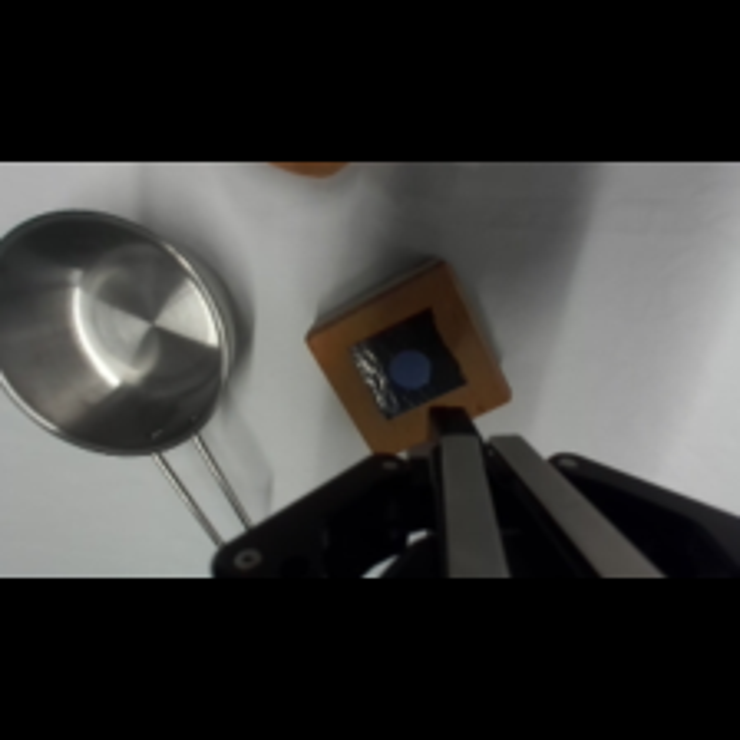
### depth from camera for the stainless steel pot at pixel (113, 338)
Somewhere near 26.4 cm.

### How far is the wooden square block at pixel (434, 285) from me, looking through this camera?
Estimated at 21.3 cm.

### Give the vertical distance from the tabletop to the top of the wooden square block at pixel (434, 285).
Its top is 4.1 cm up.

